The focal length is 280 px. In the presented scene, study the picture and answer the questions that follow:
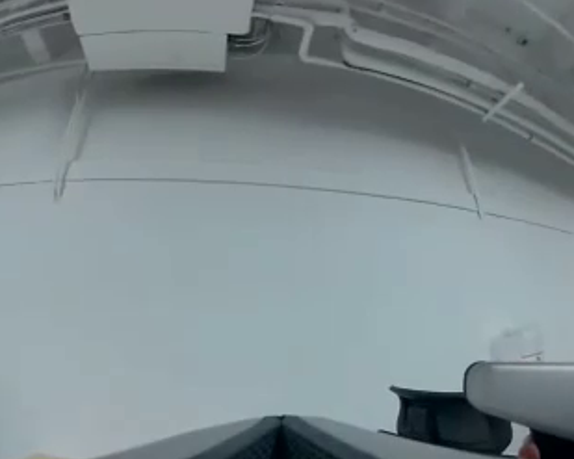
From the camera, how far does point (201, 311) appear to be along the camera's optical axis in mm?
1221

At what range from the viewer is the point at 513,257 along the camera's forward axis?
1728 millimetres

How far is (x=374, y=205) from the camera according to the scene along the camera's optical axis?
1.650 m

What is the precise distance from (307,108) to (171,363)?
176.9 centimetres

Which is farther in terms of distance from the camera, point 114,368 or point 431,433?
point 114,368

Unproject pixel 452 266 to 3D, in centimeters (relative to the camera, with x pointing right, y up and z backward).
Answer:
(102.1, -20.2, -157.6)

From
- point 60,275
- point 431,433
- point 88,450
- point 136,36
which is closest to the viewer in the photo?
point 431,433

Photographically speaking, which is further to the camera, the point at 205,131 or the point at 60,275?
the point at 205,131

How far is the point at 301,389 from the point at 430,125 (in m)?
2.158

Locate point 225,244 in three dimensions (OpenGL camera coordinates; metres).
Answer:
(-0.306, -0.070, -1.382)

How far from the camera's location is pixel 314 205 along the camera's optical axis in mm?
1571

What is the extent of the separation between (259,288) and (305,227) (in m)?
0.419

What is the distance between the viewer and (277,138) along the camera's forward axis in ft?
5.747

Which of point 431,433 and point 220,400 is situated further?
point 220,400

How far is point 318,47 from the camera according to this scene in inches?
64.10

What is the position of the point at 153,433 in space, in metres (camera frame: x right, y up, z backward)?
(-0.593, -0.867, -0.943)

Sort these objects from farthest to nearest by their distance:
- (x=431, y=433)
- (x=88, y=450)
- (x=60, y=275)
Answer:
(x=60, y=275) → (x=88, y=450) → (x=431, y=433)

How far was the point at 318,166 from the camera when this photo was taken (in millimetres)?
1707

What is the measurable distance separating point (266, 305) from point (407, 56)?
1.635 metres

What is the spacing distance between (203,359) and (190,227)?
25.78 inches

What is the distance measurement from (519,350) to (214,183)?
1.962m

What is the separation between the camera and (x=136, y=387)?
3.350 feet

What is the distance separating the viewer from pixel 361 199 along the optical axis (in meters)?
1.649
